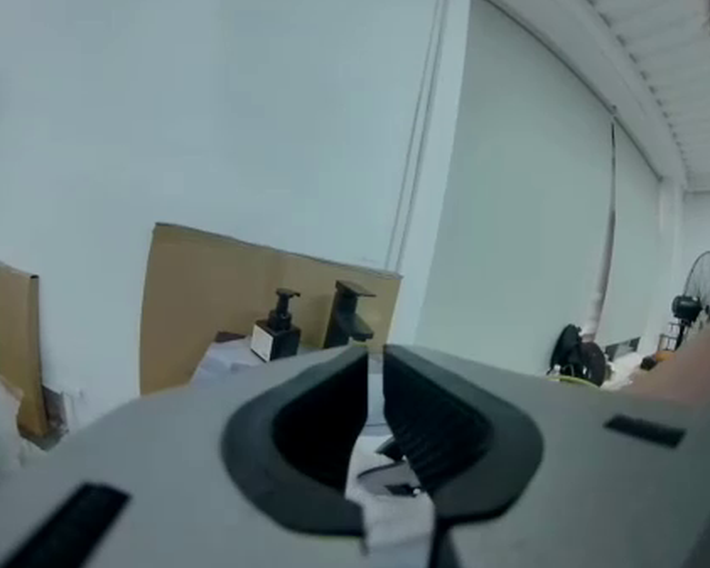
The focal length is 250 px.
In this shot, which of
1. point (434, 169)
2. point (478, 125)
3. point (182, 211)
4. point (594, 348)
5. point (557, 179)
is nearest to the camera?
point (182, 211)

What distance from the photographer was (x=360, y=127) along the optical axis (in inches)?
22.31

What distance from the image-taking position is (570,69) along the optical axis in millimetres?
956

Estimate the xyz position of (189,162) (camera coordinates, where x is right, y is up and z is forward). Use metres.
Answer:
(-0.385, 0.257, 0.483)

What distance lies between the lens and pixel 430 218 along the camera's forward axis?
25.60 inches

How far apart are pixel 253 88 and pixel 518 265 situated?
1255 millimetres

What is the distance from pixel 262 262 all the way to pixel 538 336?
146.6 cm

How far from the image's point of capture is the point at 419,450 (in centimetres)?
9.1

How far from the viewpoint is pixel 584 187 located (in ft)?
3.811

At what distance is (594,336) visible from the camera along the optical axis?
1530 millimetres

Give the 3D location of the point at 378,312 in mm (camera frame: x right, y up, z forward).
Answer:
(59, -73, 648)

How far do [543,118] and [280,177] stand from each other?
140.4cm

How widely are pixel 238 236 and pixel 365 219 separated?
30.6 cm

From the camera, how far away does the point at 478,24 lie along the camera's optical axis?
0.733 meters

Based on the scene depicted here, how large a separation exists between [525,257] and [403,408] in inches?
50.29

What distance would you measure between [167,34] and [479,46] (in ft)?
4.129

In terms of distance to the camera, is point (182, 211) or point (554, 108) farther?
point (554, 108)

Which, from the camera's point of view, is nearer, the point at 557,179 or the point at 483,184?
the point at 483,184

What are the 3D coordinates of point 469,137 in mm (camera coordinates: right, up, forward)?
(468, 581, 850)

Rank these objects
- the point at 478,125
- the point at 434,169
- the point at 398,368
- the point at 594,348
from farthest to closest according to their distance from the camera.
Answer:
the point at 594,348 > the point at 478,125 > the point at 434,169 > the point at 398,368

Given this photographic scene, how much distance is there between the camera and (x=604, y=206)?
1273 mm

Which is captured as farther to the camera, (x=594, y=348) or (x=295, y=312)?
(x=594, y=348)

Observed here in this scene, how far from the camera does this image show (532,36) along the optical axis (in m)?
0.823
